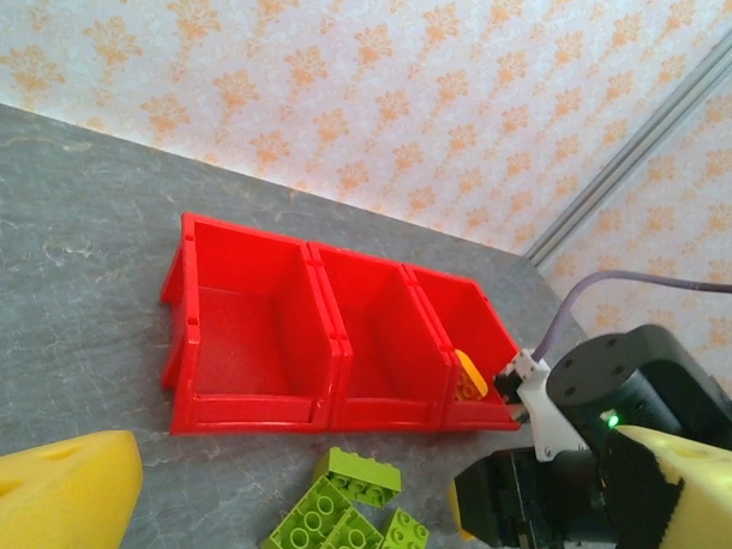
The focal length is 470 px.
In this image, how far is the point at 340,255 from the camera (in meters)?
0.483

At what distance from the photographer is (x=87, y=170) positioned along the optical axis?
1.636 feet

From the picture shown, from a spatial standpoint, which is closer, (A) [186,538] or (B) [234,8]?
(A) [186,538]

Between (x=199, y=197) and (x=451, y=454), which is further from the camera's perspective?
(x=199, y=197)

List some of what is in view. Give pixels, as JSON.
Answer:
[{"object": "green LED", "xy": [611, 420]}]

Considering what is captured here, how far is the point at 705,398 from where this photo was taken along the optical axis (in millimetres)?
230

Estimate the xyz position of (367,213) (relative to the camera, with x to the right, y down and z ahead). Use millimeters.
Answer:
(3, -97, 761)

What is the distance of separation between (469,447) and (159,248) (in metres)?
0.377

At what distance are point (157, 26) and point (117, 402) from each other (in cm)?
42.3

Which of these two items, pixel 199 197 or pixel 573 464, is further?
pixel 199 197

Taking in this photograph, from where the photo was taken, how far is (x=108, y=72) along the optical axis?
0.543 metres

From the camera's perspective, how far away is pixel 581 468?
298 millimetres

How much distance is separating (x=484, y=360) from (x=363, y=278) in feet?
0.562

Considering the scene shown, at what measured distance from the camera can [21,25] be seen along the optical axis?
489 millimetres

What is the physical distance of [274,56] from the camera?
0.591 m

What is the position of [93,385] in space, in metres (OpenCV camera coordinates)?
(-0.198, 0.080, 0.336)

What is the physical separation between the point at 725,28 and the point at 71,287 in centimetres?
101.1

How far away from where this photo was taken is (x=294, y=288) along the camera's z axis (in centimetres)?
44.4
